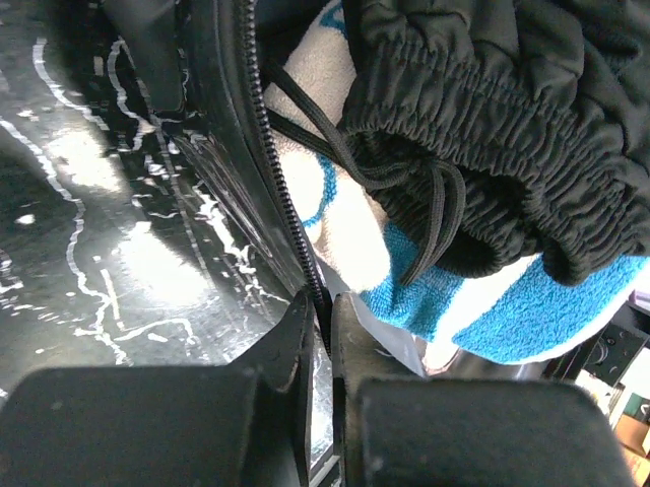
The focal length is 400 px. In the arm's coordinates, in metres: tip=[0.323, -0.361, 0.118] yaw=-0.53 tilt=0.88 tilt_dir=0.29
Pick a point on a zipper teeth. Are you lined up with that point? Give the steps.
Zipper teeth: at (306, 261)
Where the gripper would land if lowered straight down: (205, 242)
Gap right in the image ≈ -0.018 m, ignoring height (the point only appears right of the landing spot because of the viewpoint)
Gap up in the image ≈ 0.022 m, ignoring height (the point only appears below the landing spot because of the viewpoint)
Image right, in the arm's axes = (cos(yaw), sin(yaw)) = (cos(-0.53), sin(-0.53)) = (0.863, -0.506)
Image up, in the arm's axes = (-sin(yaw), cos(yaw)) = (0.506, 0.863)
Move = gap right × image right + gap up × image up = -0.018 × (0.863, -0.506) + 0.022 × (0.506, 0.863) = (-0.004, 0.028) m
Target = tip + move = (0.323, -0.361) + (-0.004, 0.028) = (0.319, -0.333) m
Length of the move = √((-0.004)² + 0.028²) = 0.028 m
Lined up (within 0.02 m)? 0.028 ≥ 0.02, so no
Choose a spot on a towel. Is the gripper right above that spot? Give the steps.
Towel: at (513, 315)
Where the gripper would land if lowered straight down: (205, 242)
Gap right in the image ≈ 0.128 m
Gap up in the image ≈ -0.037 m
Image right, in the arm's axes = (cos(yaw), sin(yaw)) = (cos(-0.53), sin(-0.53)) = (0.863, -0.506)
Image up, in the arm's axes = (-sin(yaw), cos(yaw)) = (0.506, 0.863)
Move = gap right × image right + gap up × image up = 0.128 × (0.863, -0.506) + (-0.037) × (0.506, 0.863) = (0.092, -0.097) m
Target = tip + move = (0.323, -0.361) + (0.092, -0.097) = (0.415, -0.458) m
Length of the move = √(0.092² + (-0.097)²) = 0.134 m
Lined up (within 0.02 m)? 0.134 ≥ 0.02, so no
